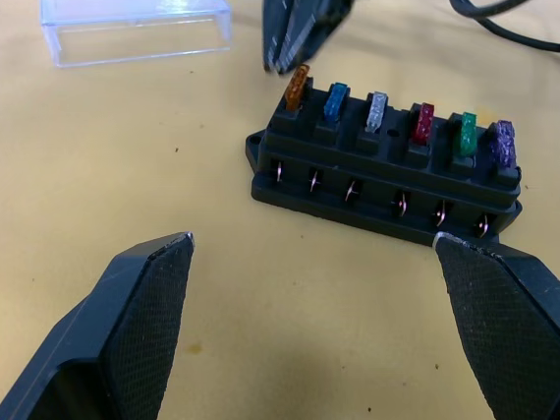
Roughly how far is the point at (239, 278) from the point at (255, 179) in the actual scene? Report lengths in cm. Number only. 4.2
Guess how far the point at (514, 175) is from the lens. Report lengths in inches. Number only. 5.5
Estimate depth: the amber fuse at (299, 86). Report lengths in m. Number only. 0.152
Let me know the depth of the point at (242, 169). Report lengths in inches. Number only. 6.7
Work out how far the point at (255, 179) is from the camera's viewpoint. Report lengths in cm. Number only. 15.7
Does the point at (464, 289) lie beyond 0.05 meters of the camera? yes
